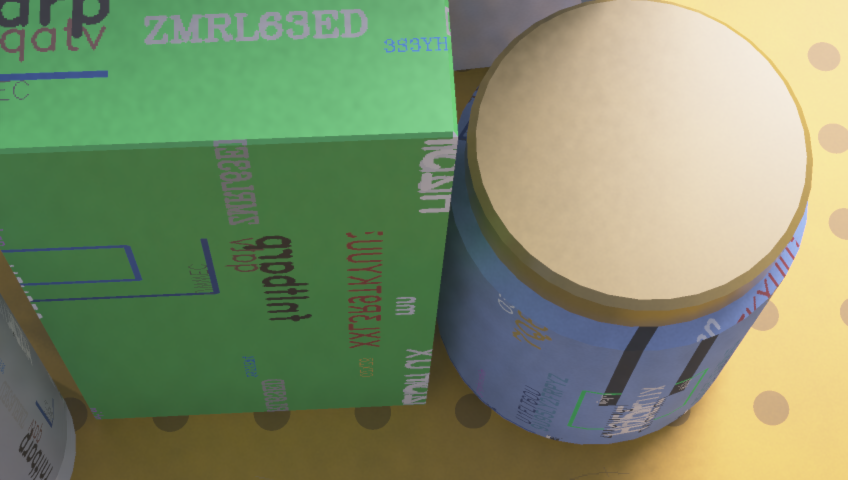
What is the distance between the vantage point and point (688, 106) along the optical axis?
38.0 centimetres

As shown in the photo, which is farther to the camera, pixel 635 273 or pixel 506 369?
pixel 506 369

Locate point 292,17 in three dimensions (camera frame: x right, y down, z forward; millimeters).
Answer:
(-25, -43, 308)

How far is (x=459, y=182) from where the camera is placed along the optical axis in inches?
15.34

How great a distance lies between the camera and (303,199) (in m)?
0.323

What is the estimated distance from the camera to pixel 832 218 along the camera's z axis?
1.611 ft

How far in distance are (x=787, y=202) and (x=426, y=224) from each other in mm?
90

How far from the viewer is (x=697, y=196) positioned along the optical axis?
37.1cm

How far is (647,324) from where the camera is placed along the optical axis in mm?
371

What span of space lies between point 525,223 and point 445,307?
0.080 metres

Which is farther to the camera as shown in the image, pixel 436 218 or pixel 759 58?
pixel 759 58

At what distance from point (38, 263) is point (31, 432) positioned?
2.81 inches

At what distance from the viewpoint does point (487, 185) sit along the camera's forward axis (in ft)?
1.215

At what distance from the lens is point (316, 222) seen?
1.098 feet

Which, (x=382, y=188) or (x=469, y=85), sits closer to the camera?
(x=382, y=188)

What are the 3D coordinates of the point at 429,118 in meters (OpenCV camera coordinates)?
(0.001, -0.023, 0.301)

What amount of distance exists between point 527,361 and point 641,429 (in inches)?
2.30
